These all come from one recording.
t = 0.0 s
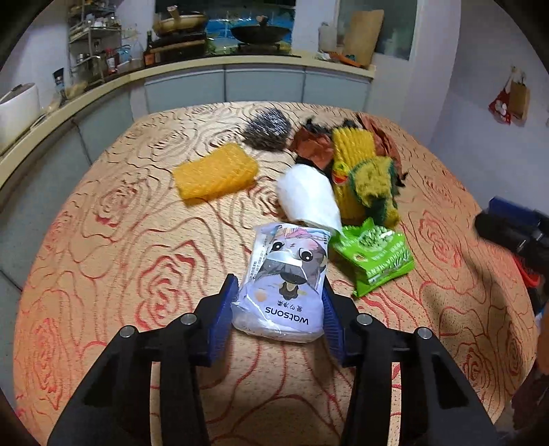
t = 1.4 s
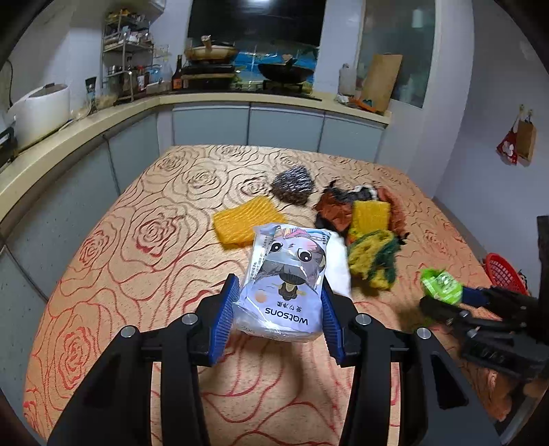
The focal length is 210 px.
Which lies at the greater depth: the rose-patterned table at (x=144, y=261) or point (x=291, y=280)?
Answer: the rose-patterned table at (x=144, y=261)
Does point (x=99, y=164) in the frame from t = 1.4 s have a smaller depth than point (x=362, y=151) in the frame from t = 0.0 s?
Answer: no
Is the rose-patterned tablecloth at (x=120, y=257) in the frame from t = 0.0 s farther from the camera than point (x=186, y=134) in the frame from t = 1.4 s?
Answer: no
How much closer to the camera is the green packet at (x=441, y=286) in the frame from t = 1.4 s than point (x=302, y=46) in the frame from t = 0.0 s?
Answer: 90.2 cm
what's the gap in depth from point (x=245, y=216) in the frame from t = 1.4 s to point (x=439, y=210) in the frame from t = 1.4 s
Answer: 13.0 cm
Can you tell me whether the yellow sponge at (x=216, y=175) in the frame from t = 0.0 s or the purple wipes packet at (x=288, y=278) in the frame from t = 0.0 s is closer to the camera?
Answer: the purple wipes packet
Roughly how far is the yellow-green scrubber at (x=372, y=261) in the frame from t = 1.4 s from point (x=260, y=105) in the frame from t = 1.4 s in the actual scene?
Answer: 89.8 cm
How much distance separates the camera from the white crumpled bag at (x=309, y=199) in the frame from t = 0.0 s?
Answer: 14.6 cm
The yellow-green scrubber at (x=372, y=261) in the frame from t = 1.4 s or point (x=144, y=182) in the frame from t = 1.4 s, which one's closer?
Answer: the yellow-green scrubber at (x=372, y=261) in the frame from t = 1.4 s
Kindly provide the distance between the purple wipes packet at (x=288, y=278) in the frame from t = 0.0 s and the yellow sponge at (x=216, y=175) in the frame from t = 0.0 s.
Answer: 12.5 cm
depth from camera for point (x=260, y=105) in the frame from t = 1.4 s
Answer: 84.3 cm
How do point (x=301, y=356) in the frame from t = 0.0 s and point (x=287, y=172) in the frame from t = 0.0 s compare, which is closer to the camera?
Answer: point (x=301, y=356) in the frame from t = 0.0 s
